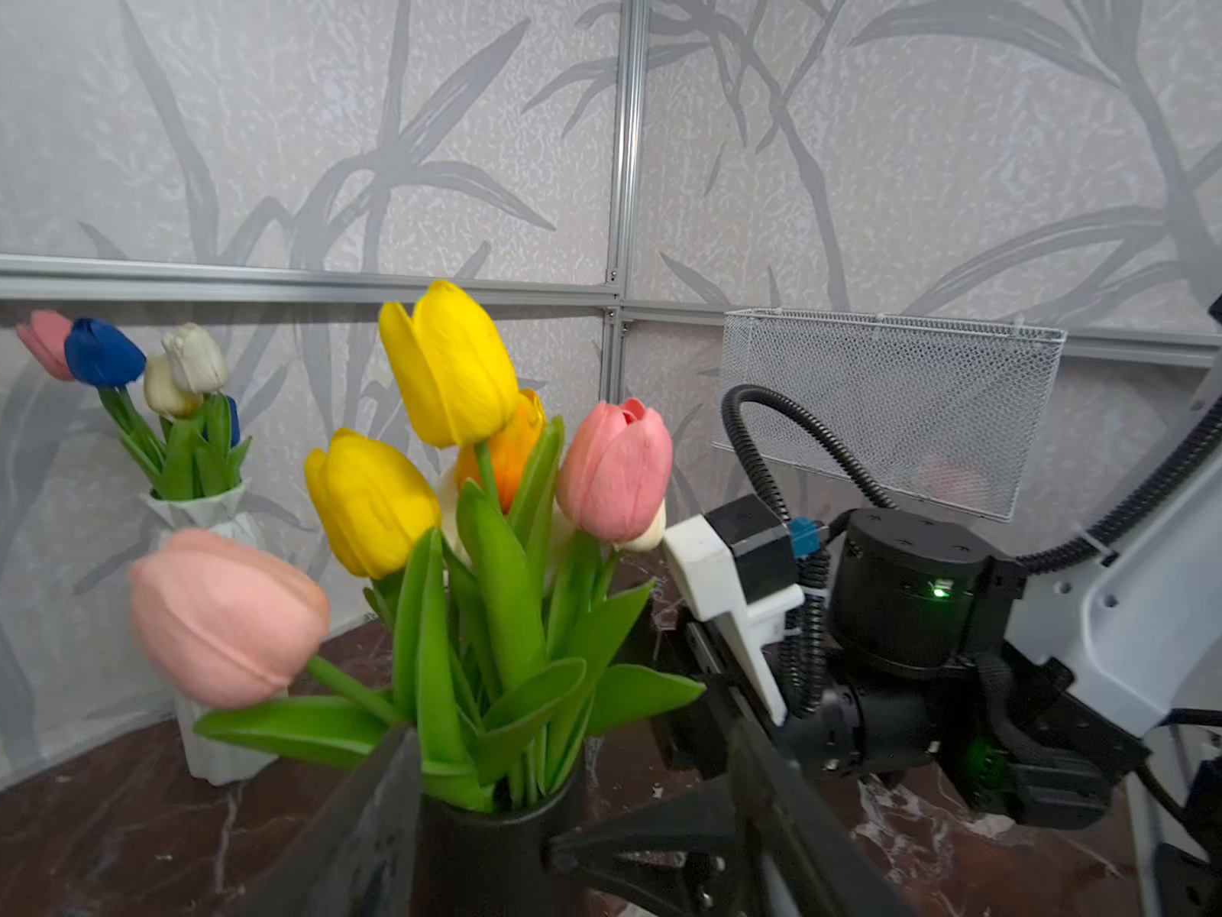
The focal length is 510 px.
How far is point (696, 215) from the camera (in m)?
0.819
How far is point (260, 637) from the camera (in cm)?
12.0
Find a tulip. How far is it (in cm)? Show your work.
Position in the image: (446, 348)
Opposite edges: (398, 382), (503, 346)
Size in pixels = √((503 − 398)² + (382 − 346)²) = 111 px
Real size ≈ 3.4 cm
Distance = focal length × real size ÷ size in pixels = 510 × 3.4 ÷ 111 = 15.6 cm
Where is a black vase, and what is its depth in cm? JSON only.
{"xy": [481, 873], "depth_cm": 19.5}
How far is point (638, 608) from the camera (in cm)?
18.3
